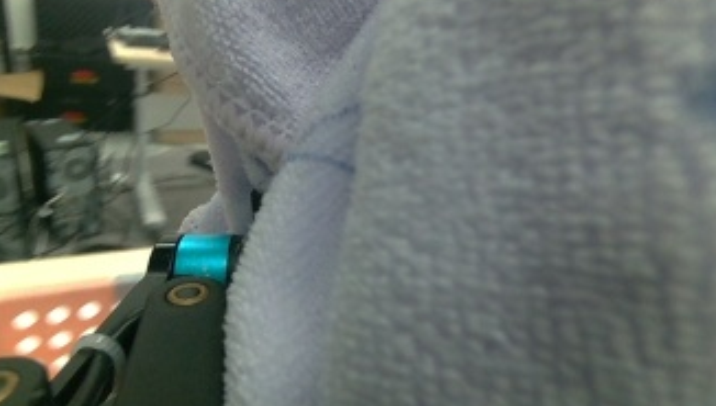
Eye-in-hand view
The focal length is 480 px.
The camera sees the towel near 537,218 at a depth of 0.051 m.
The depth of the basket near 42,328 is 0.241 m.
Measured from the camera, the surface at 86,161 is 1.477 m away.
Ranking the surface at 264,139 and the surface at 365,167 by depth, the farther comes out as the surface at 264,139.
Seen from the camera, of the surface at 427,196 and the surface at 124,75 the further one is the surface at 124,75.
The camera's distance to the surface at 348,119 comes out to 0.066 m.
